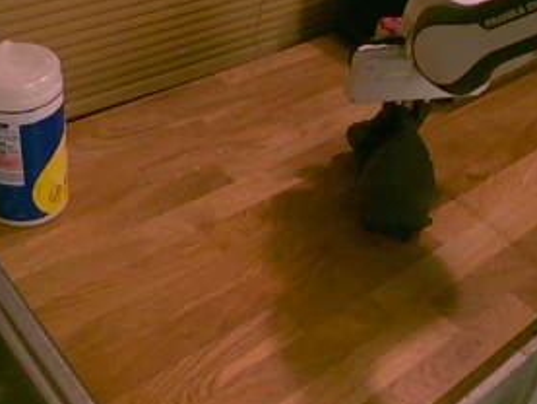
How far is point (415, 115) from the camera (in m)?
1.04
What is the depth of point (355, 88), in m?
0.97
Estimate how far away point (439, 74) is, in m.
0.79
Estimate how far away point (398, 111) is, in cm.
102.9
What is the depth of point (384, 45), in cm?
94.6
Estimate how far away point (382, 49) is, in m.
0.95
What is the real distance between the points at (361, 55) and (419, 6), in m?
0.09
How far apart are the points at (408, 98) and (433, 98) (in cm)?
4.4
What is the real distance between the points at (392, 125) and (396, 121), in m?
0.008
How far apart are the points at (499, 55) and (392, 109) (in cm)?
29.4
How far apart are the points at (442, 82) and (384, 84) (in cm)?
18.0
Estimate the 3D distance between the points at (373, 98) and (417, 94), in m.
0.06
